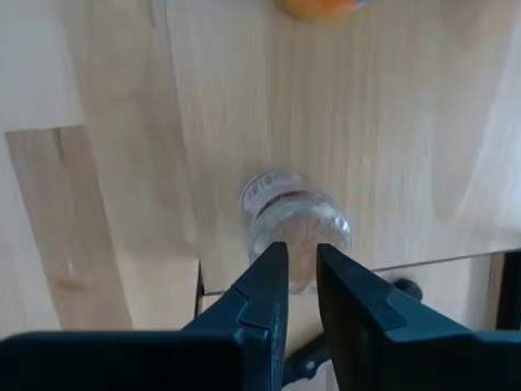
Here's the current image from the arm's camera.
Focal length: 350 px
How much should the claw move across and up or down to aim at the jar seen at [291, 213]? I need it in cm. About 0.3 centimeters left and 0.4 centimeters up.
Along the line the hand is pointing, how far ahead of the fingertips does the jar seen at [291, 213] lie? I need it in cm. The jar seen at [291, 213]: 2.5 centimeters.
